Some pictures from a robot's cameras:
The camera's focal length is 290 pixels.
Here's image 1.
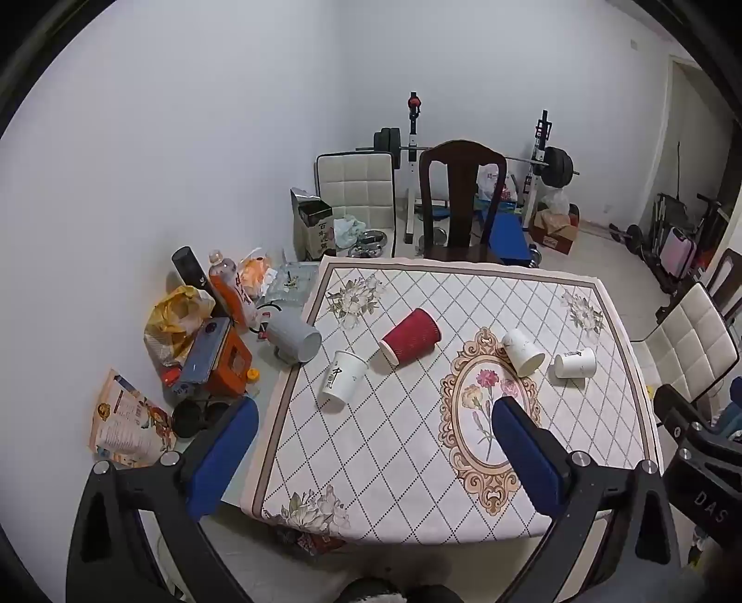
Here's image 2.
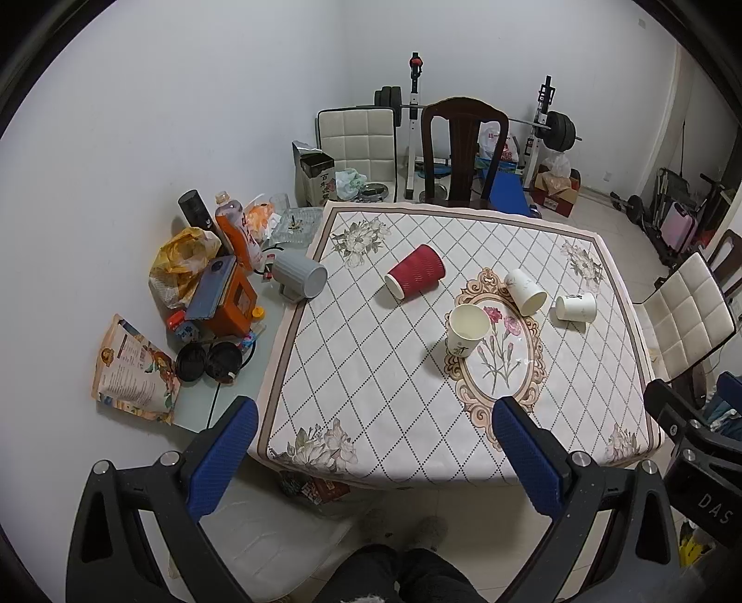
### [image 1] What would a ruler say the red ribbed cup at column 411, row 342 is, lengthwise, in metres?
0.124 m end to end.

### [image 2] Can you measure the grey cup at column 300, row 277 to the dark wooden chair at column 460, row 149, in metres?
Straight line: 1.074 m.

